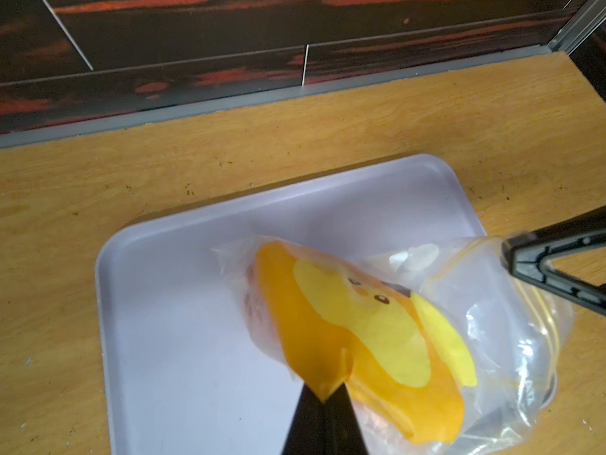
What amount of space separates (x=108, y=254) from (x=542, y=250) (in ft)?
1.071

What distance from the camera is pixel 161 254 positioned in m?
0.258

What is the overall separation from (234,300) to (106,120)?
0.827ft

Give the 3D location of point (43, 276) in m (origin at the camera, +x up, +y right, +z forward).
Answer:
(-0.040, -0.225, 0.248)

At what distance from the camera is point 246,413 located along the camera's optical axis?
0.222 meters

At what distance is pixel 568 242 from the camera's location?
5.53 inches

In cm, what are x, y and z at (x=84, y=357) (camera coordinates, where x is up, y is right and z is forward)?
(-9.9, -17.7, 22.8)

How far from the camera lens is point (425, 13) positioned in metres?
0.344

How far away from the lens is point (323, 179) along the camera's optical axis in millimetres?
298

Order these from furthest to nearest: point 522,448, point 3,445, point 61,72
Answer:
1. point 61,72
2. point 522,448
3. point 3,445

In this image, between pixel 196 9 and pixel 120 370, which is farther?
pixel 196 9

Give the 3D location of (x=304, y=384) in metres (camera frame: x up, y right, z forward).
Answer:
(-0.048, 0.001, 0.088)

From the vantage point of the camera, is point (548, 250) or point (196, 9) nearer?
point (548, 250)

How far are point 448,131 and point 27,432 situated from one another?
50.2 centimetres

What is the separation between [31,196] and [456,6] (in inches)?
20.82

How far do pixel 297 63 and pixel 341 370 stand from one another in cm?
35.7

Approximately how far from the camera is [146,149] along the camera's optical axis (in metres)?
0.303

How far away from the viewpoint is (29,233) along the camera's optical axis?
0.260m

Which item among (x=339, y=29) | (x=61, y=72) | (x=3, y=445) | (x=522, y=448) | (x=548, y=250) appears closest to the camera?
(x=548, y=250)

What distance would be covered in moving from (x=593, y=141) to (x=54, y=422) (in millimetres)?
700

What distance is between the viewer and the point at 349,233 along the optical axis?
28.6cm

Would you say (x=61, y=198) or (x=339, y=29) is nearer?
(x=61, y=198)

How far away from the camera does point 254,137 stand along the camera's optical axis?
0.323m
